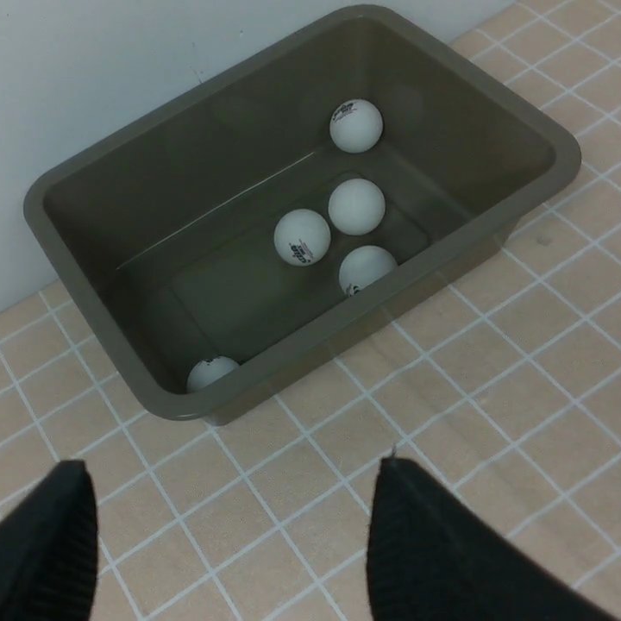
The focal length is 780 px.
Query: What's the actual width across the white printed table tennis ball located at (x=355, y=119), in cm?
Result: 4.0 centimeters
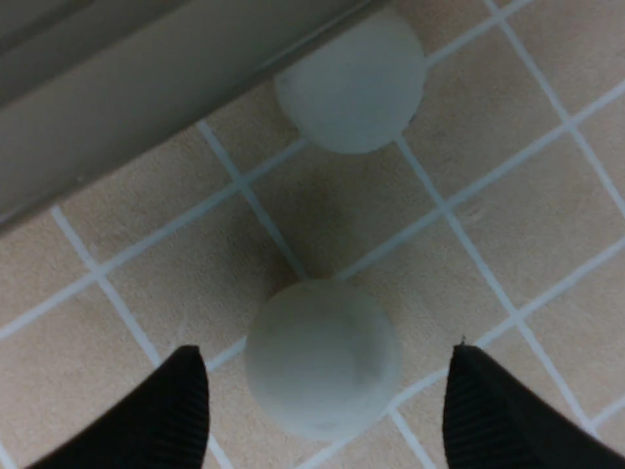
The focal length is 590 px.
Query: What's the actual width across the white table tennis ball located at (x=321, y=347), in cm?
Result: 3.8 centimeters
